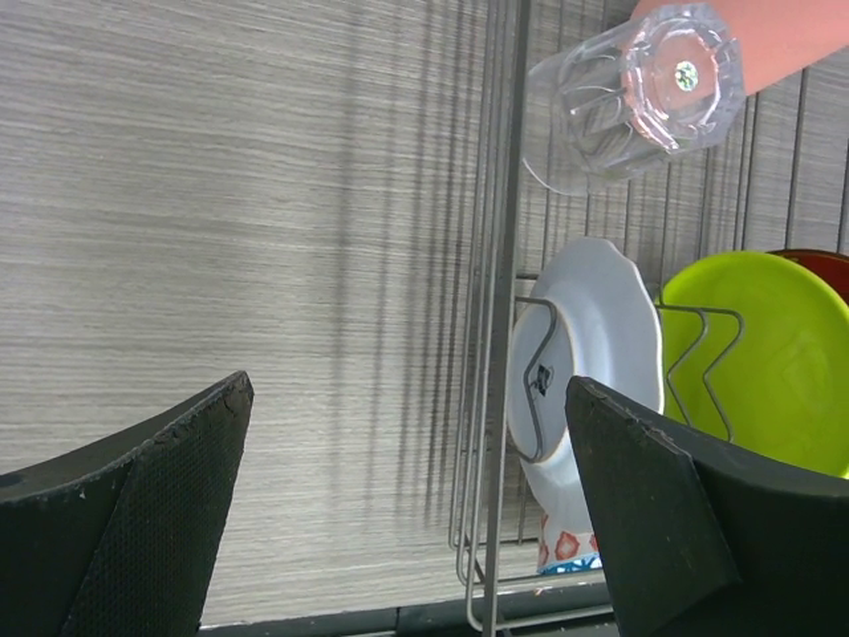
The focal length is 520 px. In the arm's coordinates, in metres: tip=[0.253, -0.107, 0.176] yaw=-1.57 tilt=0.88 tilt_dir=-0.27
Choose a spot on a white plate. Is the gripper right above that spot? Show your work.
White plate: at (605, 339)
Spot straight below the gripper: (330, 341)
Error right in the image ≈ 0.101 m
Error up in the image ≈ 0.007 m
Image right, in the arm's axes = (cos(yaw), sin(yaw)) = (cos(-1.57), sin(-1.57)) = (0.001, -1.000)
Image up, in the arm's axes = (-sin(yaw), cos(yaw)) = (1.000, 0.001)
Move = error right · image right + error up · image up = 0.101 · (0.001, -1.000) + 0.007 · (1.000, 0.001) = (0.007, -0.101) m
New position = tip + move = (0.253, -0.107) + (0.007, -0.101) = (0.260, -0.208) m
Distance to move = √(0.007² + (-0.101)²) = 0.101 m
Lined up (within 0.02 m)? 0.101 ≥ 0.02, so no
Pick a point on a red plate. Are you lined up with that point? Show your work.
Red plate: at (829, 266)
Spot straight below the gripper: (330, 341)
Error right in the image ≈ 0.250 m
Error up in the image ≈ 0.042 m
Image right, in the arm's axes = (cos(yaw), sin(yaw)) = (cos(-1.57), sin(-1.57)) = (0.001, -1.000)
Image up, in the arm's axes = (-sin(yaw), cos(yaw)) = (1.000, 0.001)
Move = error right · image right + error up · image up = 0.250 · (0.001, -1.000) + 0.042 · (1.000, 0.001) = (0.042, -0.250) m
New position = tip + move = (0.253, -0.107) + (0.042, -0.250) = (0.295, -0.357) m
Distance to move = √(0.042² + (-0.250)²) = 0.254 m
Lined up (within 0.02 m)? 0.254 ≥ 0.02, so no
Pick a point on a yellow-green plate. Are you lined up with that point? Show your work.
Yellow-green plate: at (783, 384)
Spot straight below the gripper: (330, 341)
Error right in the image ≈ 0.221 m
Error up in the image ≈ -0.021 m
Image right, in the arm's axes = (cos(yaw), sin(yaw)) = (cos(-1.57), sin(-1.57)) = (0.001, -1.000)
Image up, in the arm's axes = (-sin(yaw), cos(yaw)) = (1.000, 0.001)
Move = error right · image right + error up · image up = 0.221 · (0.001, -1.000) + (-0.021) · (1.000, 0.001) = (-0.021, -0.221) m
New position = tip + move = (0.253, -0.107) + (-0.021, -0.221) = (0.232, -0.328) m
Distance to move = √((-0.021)² + (-0.221)²) = 0.222 m
Lined up (within 0.02 m)? 0.222 ≥ 0.02, so no
